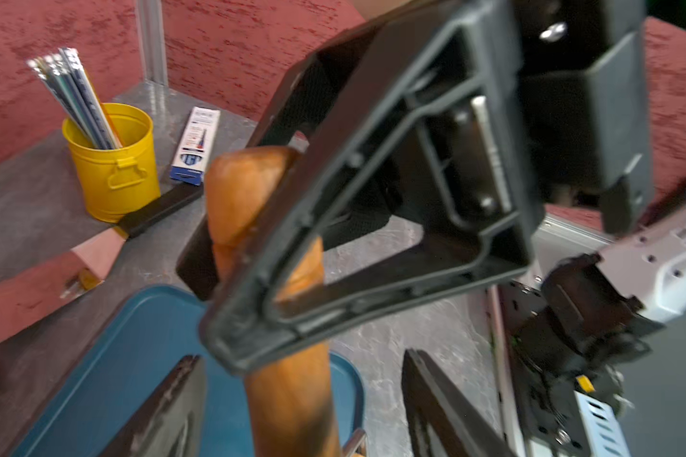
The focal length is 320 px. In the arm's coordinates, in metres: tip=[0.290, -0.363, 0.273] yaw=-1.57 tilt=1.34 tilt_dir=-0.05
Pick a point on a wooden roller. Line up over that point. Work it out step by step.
Wooden roller: pixel (289, 445)
Spot straight below the gripper: (304, 367)
Error right in the picture ≈ -0.003 m
Error up in the picture ≈ -0.017 m
Picture right, in the arm's axes = (cos(yaw), sin(yaw)) = (cos(-1.57), sin(-1.57)) = (0.001, -1.000)
Picture up, in the arm's axes = (-sin(yaw), cos(yaw)) = (1.000, 0.001)
Move = error right × picture right + error up × picture up = -0.003 × (0.001, -1.000) + (-0.017) × (1.000, 0.001) = (-0.017, 0.003) m
Target = tip + move = (0.290, -0.363) + (-0.017, 0.003) = (0.273, -0.360) m
Length of the move = √((-0.017)² + 0.003²) = 0.017 m
Lined up before the move (within 0.02 m)? 0.017 < 0.02, so yes
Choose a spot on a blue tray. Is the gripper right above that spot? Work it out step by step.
Blue tray: pixel (152, 333)
Spot straight below the gripper: (304, 367)
Error right in the picture ≈ -0.112 m
Error up in the picture ≈ 0.124 m
Picture right, in the arm's axes = (cos(yaw), sin(yaw)) = (cos(-1.57), sin(-1.57)) = (0.001, -1.000)
Picture up, in the arm's axes = (-sin(yaw), cos(yaw)) = (1.000, 0.001)
Move = error right × picture right + error up × picture up = -0.112 × (0.001, -1.000) + 0.124 × (1.000, 0.001) = (0.124, 0.112) m
Target = tip + move = (0.290, -0.363) + (0.124, 0.112) = (0.414, -0.251) m
Length of the move = √(0.124² + 0.112²) = 0.167 m
Lined up (within 0.02 m)? 0.167 ≥ 0.02, so no
